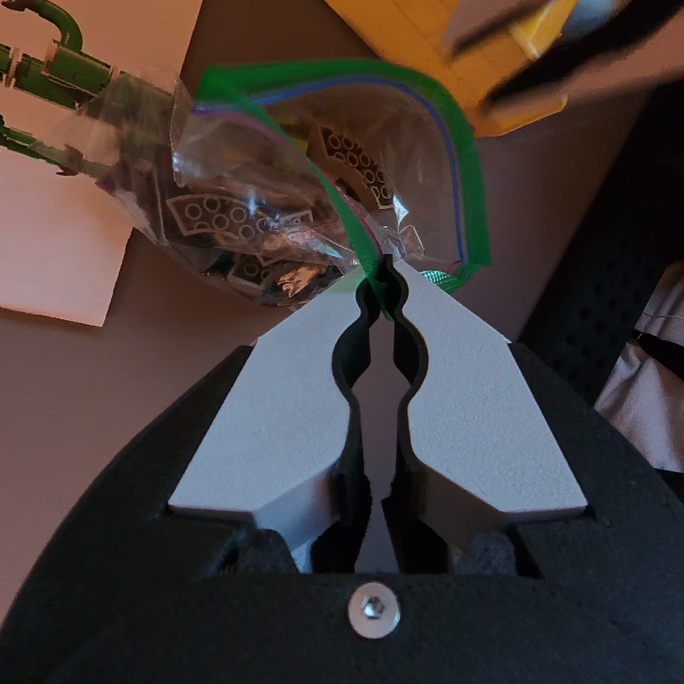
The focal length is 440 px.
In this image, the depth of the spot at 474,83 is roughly 7.2 in.
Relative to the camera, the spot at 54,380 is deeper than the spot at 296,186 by 3.2 in.
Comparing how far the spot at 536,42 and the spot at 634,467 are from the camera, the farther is the spot at 536,42.
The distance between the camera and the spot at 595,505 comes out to 2.5 in.
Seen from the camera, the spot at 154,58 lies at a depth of 7.3 in.
